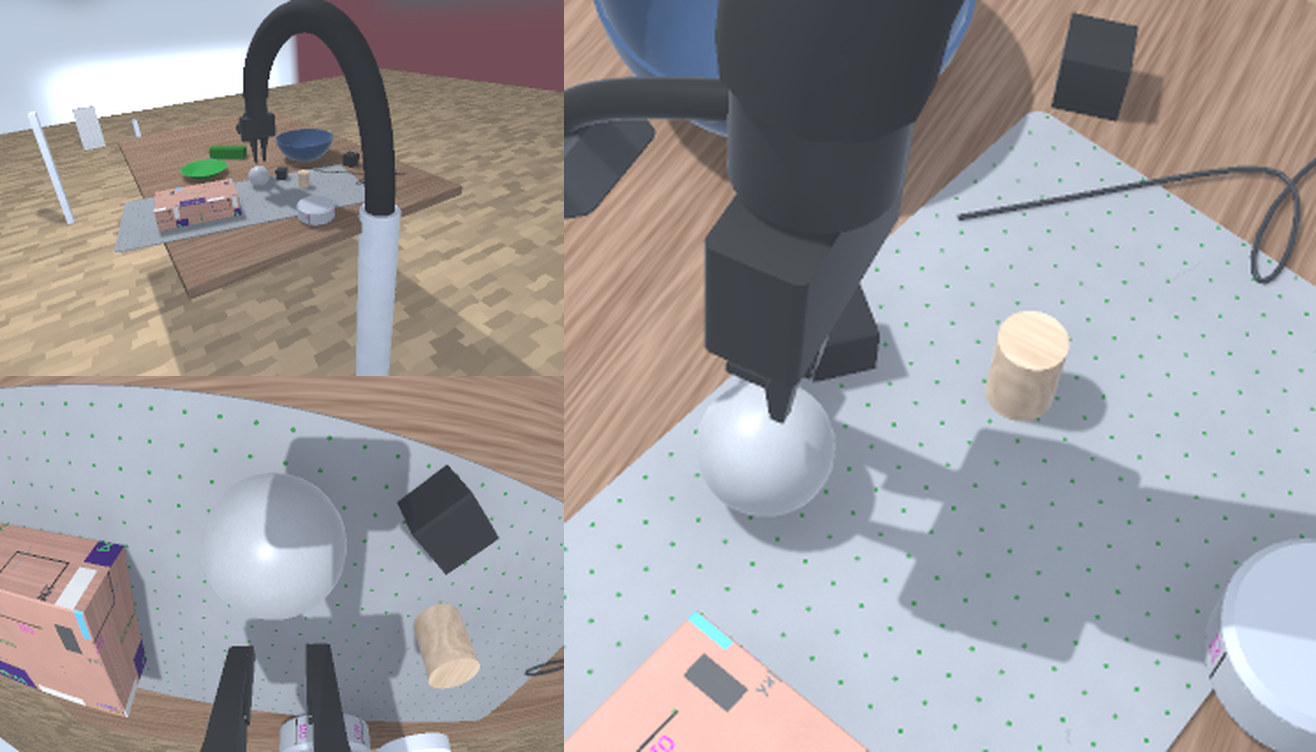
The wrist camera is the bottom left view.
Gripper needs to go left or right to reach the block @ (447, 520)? Right.
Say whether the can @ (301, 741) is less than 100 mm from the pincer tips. Nope.
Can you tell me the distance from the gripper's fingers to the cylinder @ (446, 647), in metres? 0.11 m.
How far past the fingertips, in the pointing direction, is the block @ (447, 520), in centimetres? 4 cm.
